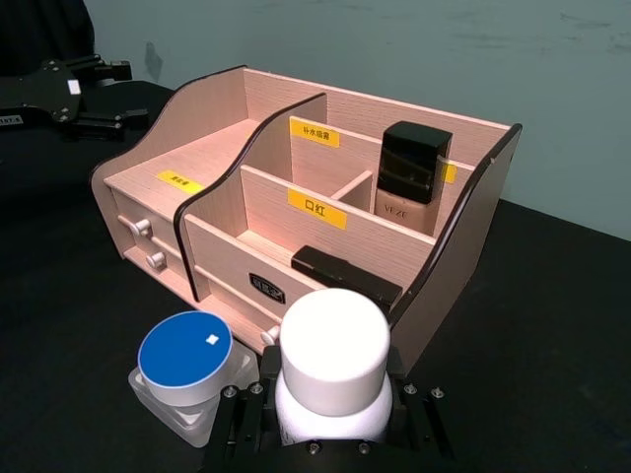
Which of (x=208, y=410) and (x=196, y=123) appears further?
(x=196, y=123)

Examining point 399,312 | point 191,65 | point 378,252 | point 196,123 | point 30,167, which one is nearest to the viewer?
point 399,312

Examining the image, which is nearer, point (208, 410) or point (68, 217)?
point (208, 410)

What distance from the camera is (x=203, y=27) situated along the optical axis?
25.55 inches

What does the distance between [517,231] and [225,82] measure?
33.3 centimetres

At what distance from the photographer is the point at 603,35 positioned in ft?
1.094

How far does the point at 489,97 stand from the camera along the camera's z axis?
0.416 m

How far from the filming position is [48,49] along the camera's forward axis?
84.9 centimetres

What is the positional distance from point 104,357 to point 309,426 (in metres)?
0.226

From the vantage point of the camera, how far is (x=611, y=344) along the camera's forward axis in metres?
0.286

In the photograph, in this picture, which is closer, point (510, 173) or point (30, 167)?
point (510, 173)

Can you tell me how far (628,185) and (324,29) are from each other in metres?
0.389

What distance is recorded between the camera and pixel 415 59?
44.7 centimetres

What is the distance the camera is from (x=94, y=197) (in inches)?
12.90

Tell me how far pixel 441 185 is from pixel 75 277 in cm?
32.5

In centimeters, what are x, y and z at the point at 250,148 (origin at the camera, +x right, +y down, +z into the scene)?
(-4.8, -6.8, 29.8)

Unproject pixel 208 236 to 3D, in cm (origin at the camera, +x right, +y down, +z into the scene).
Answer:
(-7.0, 0.0, 26.0)

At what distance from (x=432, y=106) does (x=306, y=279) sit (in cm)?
33.6

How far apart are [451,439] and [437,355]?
174 millimetres

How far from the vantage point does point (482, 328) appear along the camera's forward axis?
300 mm

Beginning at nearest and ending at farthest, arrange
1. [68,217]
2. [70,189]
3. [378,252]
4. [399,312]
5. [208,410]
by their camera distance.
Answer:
[399,312]
[208,410]
[378,252]
[68,217]
[70,189]

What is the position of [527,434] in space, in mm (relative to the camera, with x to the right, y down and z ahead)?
(132, 122, 237)

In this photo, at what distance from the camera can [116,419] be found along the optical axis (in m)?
0.248
